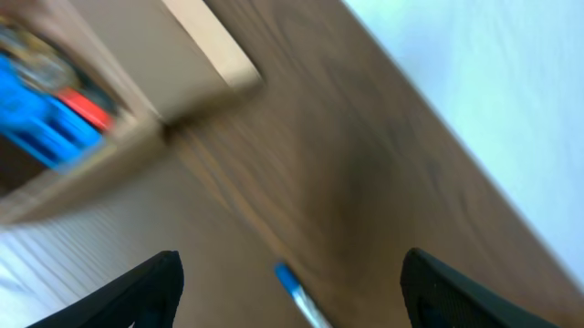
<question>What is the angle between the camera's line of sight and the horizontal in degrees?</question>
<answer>67°.</answer>
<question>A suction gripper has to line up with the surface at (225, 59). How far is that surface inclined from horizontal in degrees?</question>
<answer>45°.</answer>
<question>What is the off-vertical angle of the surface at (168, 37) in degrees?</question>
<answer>50°.</answer>
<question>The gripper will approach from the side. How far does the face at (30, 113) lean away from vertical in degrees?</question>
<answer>87°.</answer>
